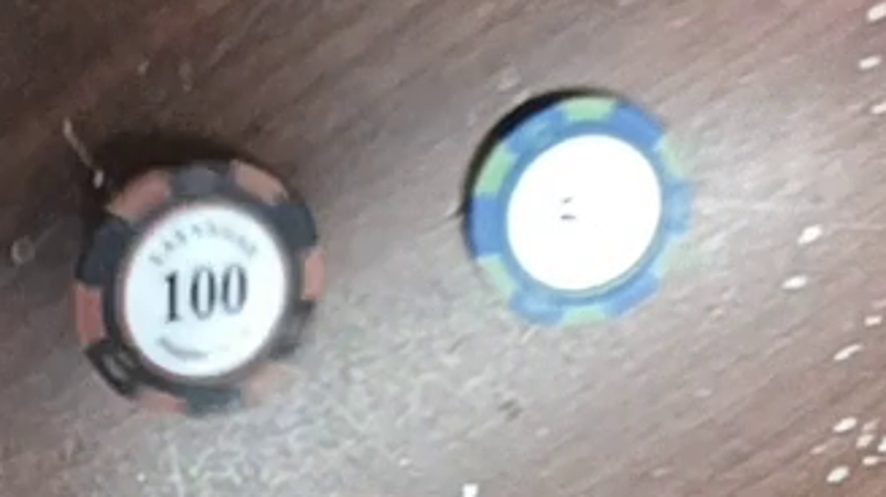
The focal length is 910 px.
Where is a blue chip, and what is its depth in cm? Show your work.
Position in the image: (582, 198)
Opposite edges: (490, 279), (669, 144)
Size in the image = sqrt((669 - 490)^2 + (279 - 144)^2) = 224 px
Real size ≈ 3.8 cm
Distance = focal length * real size / size in the image = 910 * 3.8 / 224 = 15.4 cm
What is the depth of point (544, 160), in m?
0.14
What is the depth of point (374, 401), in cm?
15.7
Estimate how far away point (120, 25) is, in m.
0.12
